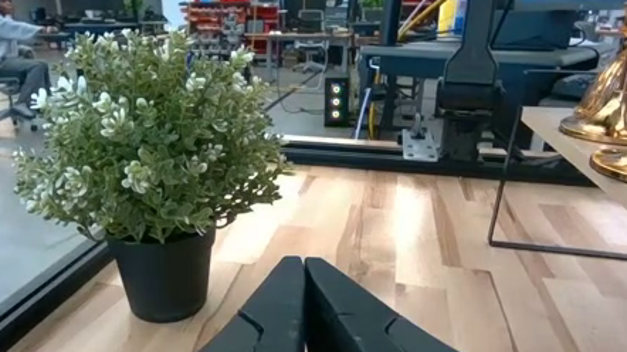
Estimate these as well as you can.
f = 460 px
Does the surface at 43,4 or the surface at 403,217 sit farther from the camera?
The surface at 43,4 is the more distant one.
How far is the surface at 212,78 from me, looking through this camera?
285 mm.
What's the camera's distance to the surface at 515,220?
Roughly 569 mm.
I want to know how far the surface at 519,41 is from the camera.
1175 mm or so.
